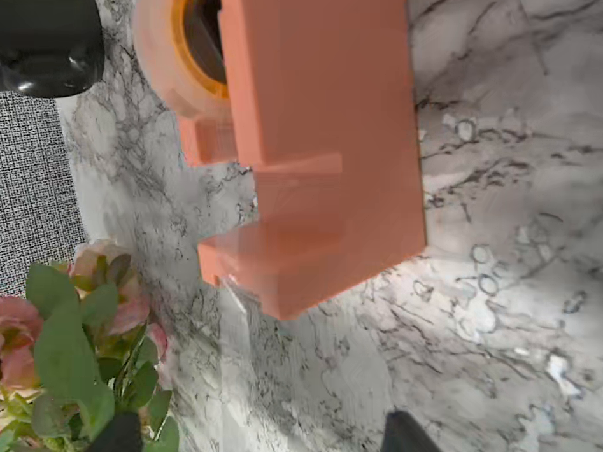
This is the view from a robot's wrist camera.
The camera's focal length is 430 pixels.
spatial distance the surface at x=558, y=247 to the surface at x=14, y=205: 69.6 cm
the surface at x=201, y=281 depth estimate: 29.7 cm
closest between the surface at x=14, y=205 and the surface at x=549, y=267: the surface at x=549, y=267
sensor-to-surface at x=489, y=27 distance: 11.1 cm
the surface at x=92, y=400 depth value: 30.0 cm
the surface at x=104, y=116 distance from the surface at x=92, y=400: 24.2 cm
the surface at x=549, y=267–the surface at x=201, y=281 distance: 22.7 cm
